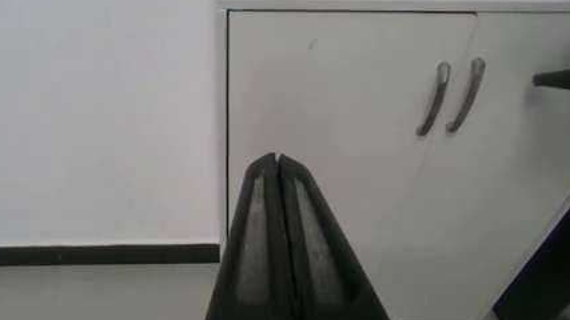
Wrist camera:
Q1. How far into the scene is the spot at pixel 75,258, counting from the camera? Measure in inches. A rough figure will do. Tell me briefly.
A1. The distance between the lens and the spot at pixel 75,258 is 37 in.

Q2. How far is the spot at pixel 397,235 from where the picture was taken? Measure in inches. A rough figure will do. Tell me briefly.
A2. The spot at pixel 397,235 has a depth from the camera of 24 in.

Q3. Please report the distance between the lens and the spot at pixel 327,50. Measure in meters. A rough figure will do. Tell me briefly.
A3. From the lens, the spot at pixel 327,50 is about 0.42 m away.

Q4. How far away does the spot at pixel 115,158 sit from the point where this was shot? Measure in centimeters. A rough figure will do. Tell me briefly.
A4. Measured from the camera, the spot at pixel 115,158 is 79 cm away.

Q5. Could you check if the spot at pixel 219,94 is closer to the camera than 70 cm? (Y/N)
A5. Y

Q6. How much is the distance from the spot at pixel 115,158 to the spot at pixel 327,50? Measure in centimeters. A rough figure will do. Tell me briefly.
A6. The spot at pixel 115,158 and the spot at pixel 327,50 are 52 cm apart.

